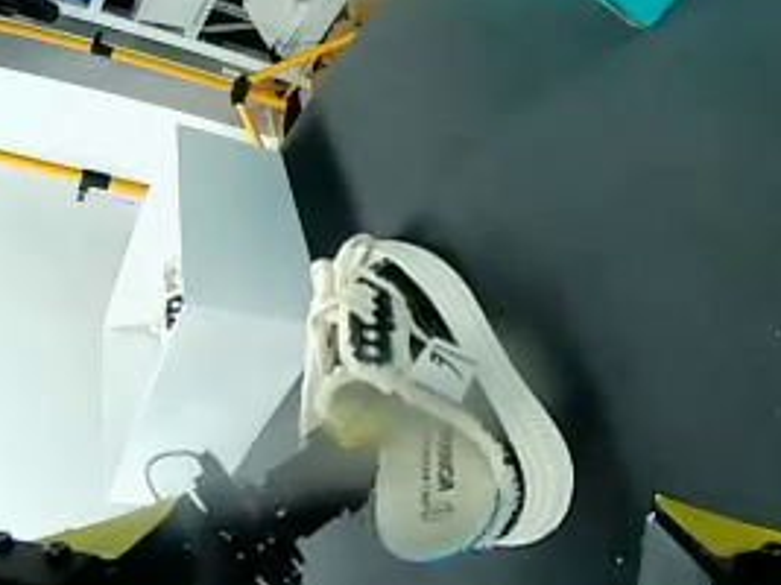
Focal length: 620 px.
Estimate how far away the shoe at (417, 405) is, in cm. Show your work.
Real size ~ 10.1 cm
Opposite edges: (352, 448), (504, 351)
Size in the image = sqrt((504 - 352)**2 + (448 - 351)**2) = 180 px
Depth = focal length * real size / size in the image = 620 * 10.1 / 180 = 34.8 cm
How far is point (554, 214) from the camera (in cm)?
36.3
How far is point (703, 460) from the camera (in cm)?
26.0
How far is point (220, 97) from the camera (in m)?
2.24
